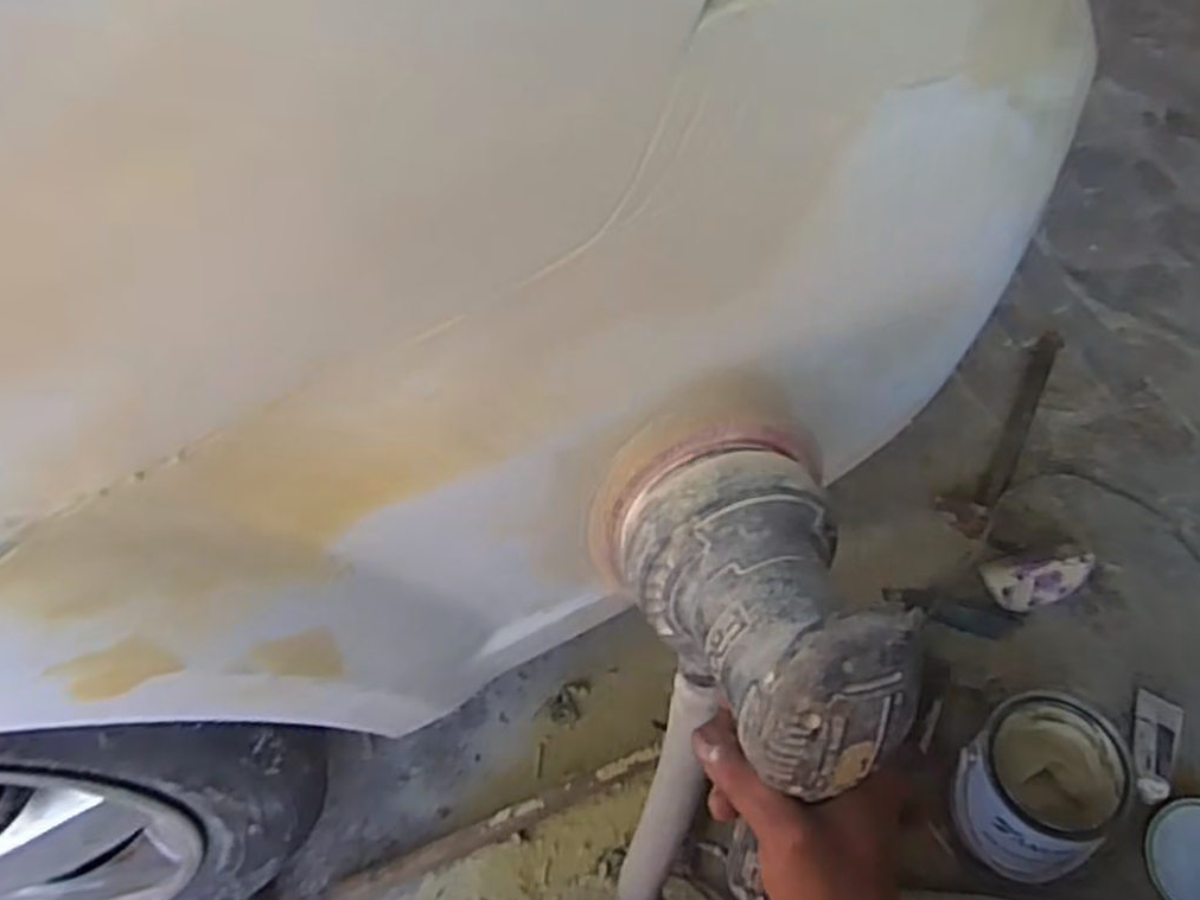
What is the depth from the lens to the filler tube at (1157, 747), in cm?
103.9
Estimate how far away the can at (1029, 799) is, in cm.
92.9
